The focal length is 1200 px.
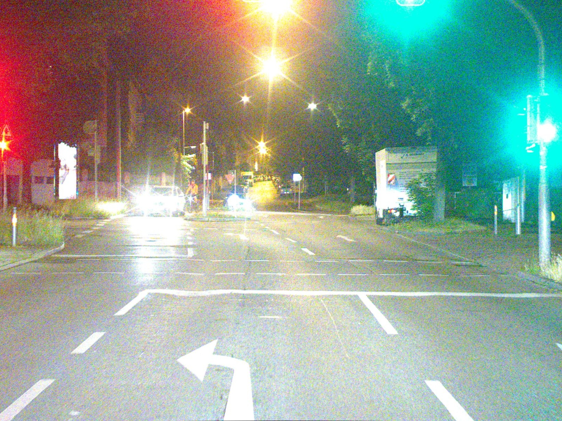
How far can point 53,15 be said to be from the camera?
96.9 ft

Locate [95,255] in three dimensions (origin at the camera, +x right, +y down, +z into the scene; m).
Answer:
(-4.02, 0.96, 26.07)

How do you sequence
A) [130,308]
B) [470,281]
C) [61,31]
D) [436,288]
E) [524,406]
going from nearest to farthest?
[524,406] < [130,308] < [436,288] < [470,281] < [61,31]

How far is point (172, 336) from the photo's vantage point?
1213cm

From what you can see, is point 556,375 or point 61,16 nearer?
point 556,375

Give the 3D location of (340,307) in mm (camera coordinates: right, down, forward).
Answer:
(743, 1213, 15086)

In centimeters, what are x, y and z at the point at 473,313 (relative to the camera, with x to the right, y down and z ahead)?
(234, 124, 1466)

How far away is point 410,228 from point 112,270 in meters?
20.7

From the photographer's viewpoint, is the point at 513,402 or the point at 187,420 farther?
the point at 513,402

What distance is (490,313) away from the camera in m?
14.6

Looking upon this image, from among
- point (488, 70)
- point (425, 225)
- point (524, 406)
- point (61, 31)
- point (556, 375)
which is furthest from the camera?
point (425, 225)

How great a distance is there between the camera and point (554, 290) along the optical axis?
18221mm

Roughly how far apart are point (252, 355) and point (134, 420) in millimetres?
3008

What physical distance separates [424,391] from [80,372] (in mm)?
2782

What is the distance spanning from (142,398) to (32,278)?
11618mm

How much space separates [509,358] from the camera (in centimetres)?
1076

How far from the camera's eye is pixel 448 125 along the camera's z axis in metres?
41.6

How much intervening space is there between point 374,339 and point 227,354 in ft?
5.92

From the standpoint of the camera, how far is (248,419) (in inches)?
309

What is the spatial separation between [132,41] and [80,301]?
70.8ft

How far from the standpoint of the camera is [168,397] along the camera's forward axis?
8717mm

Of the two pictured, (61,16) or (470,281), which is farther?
(61,16)

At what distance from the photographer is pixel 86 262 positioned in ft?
77.8
